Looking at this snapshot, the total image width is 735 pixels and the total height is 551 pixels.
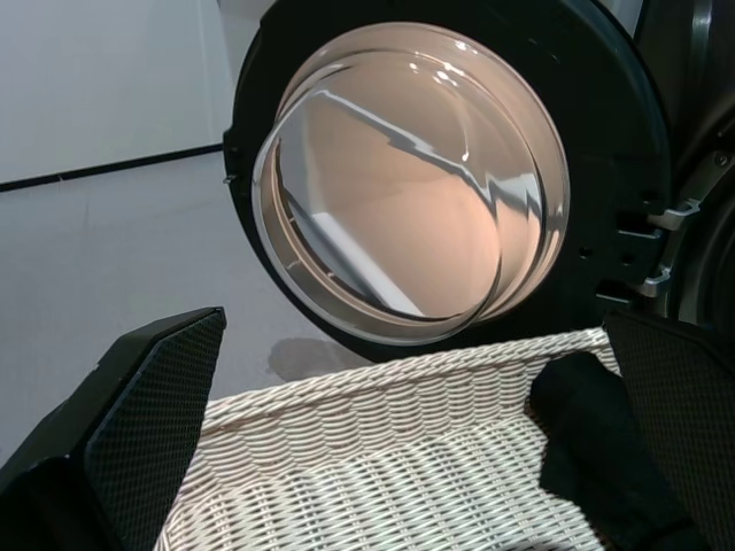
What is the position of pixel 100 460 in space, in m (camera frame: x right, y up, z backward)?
(-0.038, -0.025, -0.063)

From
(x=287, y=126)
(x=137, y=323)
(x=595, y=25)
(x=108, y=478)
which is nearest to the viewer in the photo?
(x=108, y=478)

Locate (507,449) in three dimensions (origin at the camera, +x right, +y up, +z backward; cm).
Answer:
(10.8, -12.9, -34.5)

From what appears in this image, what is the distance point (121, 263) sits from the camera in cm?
119.1

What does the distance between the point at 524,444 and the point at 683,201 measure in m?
0.23

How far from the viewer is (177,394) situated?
85mm

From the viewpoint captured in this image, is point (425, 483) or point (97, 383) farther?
point (425, 483)

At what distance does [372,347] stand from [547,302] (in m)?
0.18

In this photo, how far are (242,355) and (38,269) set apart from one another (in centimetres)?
71.9

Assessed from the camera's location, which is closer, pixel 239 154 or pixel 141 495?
pixel 141 495

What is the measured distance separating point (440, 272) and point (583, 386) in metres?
0.15

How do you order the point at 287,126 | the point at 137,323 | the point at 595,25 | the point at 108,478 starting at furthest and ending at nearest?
the point at 137,323 > the point at 287,126 > the point at 595,25 > the point at 108,478

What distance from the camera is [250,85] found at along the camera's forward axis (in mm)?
446

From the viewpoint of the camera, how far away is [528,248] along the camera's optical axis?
38.1 centimetres

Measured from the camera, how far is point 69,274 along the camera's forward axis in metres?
1.15

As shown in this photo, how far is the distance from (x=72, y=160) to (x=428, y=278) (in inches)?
69.19

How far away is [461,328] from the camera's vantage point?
1.288ft

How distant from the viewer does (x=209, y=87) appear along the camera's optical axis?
1.69m

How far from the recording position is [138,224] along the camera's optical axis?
4.476ft

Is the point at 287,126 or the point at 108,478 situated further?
the point at 287,126

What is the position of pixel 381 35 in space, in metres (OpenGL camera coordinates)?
(0.012, 0.198, -0.355)

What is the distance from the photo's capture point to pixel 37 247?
1.27 metres
